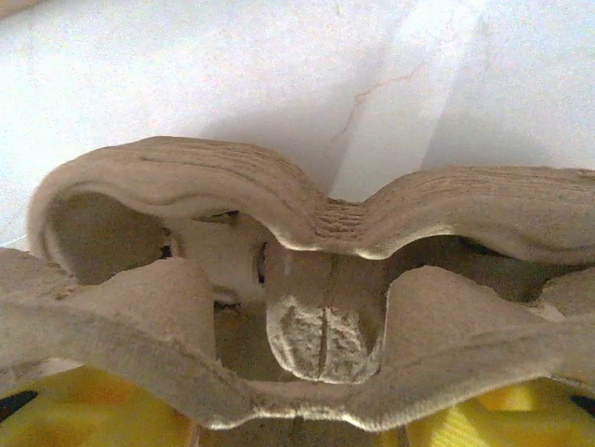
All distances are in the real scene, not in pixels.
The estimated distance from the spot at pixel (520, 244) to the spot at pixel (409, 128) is 9 cm.
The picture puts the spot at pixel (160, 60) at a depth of 17 cm.
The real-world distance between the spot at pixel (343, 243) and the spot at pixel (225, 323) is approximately 8 cm.
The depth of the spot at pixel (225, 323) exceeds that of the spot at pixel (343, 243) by 6 cm.
